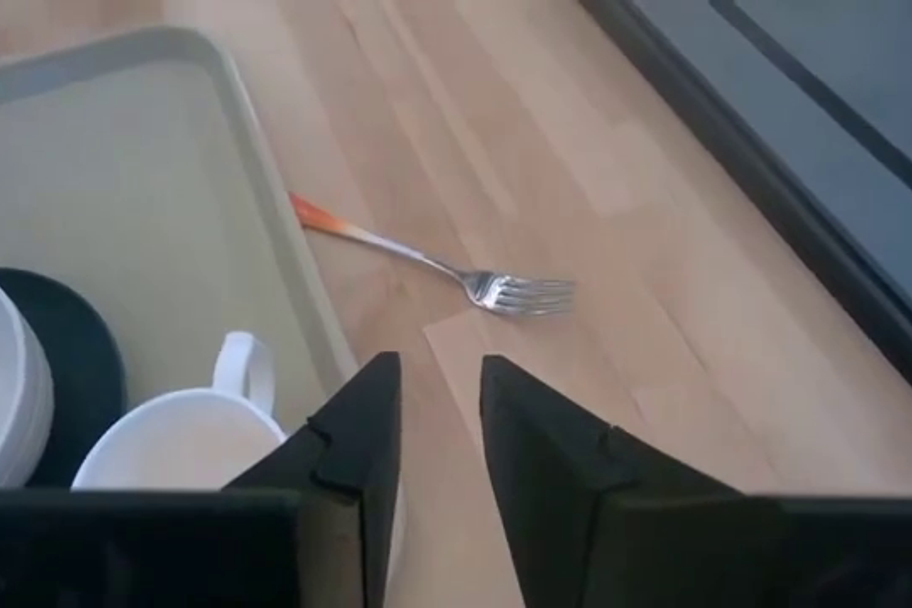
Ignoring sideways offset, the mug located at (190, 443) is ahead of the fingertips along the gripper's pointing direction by 9.0 cm.
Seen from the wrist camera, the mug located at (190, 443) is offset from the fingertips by 8.9 cm left.
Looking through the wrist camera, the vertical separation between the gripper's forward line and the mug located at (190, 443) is 7.4 cm down.
